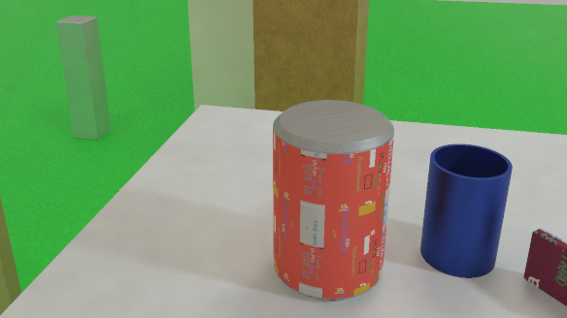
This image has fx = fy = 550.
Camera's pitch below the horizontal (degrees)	27
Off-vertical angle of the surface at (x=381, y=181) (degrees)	0
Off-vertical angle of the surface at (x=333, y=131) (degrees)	90
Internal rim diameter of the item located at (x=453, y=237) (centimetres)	5
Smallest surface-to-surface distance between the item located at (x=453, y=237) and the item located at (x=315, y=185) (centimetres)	3
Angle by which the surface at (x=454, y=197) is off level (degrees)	90
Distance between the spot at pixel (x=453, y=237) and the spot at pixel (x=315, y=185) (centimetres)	11
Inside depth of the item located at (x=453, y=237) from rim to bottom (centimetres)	7
